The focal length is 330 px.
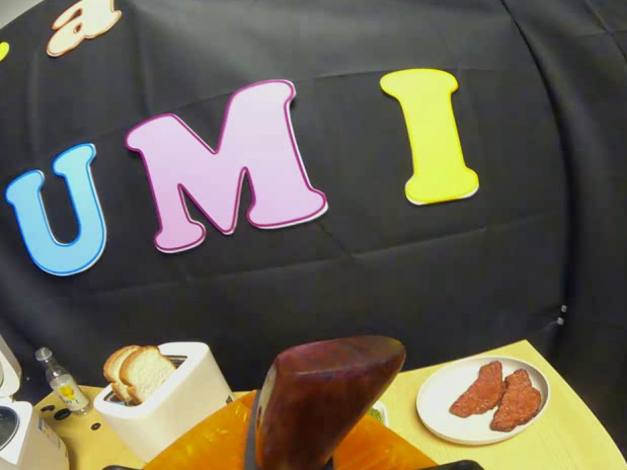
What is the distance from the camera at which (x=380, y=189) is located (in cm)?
61.1

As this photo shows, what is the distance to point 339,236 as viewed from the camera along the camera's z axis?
623 mm

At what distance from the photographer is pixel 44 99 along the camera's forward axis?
1.810 feet

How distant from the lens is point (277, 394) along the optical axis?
6.3cm

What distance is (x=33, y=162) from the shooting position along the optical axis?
57.5 cm

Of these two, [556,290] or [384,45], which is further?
[556,290]

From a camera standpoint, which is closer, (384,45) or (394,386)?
(394,386)

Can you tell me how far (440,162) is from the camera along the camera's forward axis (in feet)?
1.985

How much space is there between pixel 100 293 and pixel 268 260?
1.387 ft

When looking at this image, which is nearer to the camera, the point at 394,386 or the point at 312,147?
the point at 394,386

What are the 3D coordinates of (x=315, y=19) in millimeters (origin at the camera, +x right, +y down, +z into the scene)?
(17, -530, 559)

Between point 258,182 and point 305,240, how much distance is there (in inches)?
6.06

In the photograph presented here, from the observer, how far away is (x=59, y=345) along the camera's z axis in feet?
2.142

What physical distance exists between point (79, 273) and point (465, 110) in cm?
97.0

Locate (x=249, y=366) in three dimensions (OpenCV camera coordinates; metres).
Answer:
(-0.139, 0.334, 0.664)

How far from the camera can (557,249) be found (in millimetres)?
637

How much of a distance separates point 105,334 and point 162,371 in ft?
1.221

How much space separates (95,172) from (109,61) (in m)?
0.320

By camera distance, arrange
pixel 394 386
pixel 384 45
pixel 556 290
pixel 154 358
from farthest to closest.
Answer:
1. pixel 556 290
2. pixel 384 45
3. pixel 394 386
4. pixel 154 358

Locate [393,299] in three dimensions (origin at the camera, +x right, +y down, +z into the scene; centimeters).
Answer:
(16.6, 14.8, 64.3)

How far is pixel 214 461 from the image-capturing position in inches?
2.78

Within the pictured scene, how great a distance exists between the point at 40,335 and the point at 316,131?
96.2 centimetres

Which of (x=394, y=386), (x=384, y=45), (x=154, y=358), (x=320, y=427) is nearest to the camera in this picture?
(x=320, y=427)
